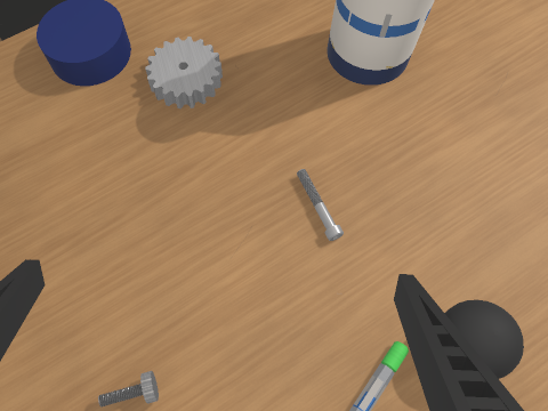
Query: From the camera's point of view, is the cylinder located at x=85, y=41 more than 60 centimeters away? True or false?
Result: False.
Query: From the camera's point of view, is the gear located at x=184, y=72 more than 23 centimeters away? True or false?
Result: True.
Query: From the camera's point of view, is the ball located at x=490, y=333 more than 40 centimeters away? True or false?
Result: False.
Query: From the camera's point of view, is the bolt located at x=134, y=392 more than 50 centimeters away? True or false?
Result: False.
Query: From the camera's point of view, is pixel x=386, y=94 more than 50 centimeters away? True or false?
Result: False.
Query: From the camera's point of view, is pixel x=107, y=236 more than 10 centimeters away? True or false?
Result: True.
